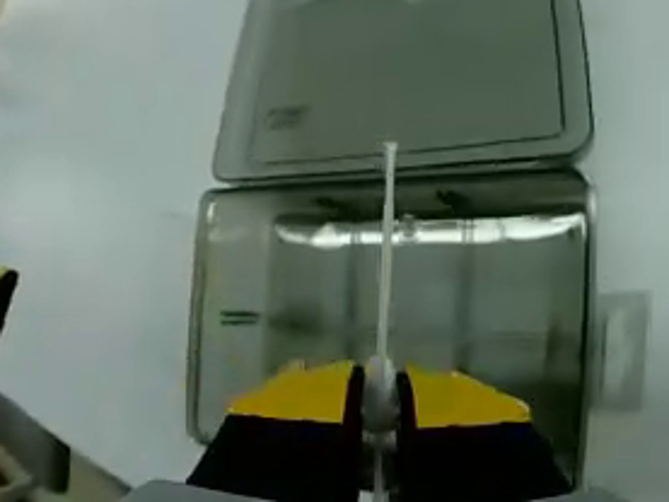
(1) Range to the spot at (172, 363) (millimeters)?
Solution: Depth: 295 millimeters.
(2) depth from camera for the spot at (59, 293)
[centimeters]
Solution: I'd estimate 38.0 centimeters.
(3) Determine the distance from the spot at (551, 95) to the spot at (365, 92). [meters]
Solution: About 0.080 meters.
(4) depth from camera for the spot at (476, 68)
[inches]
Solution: I'd estimate 7.1 inches.
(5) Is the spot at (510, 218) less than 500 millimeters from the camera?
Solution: yep
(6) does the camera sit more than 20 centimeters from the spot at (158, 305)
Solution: yep
